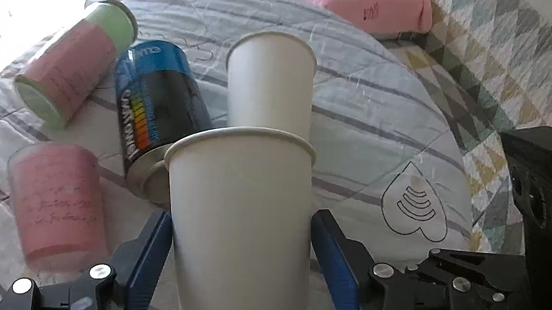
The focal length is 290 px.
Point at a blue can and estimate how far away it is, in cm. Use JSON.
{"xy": [162, 107], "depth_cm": 16.4}
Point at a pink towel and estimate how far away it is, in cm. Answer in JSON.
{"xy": [380, 7], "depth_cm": 77.4}
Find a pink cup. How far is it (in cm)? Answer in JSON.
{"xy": [54, 180], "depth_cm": 13.7}
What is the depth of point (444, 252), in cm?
13.7
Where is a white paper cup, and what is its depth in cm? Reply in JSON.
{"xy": [241, 191], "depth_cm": 9.8}
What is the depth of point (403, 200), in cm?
18.5
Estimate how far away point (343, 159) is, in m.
0.208
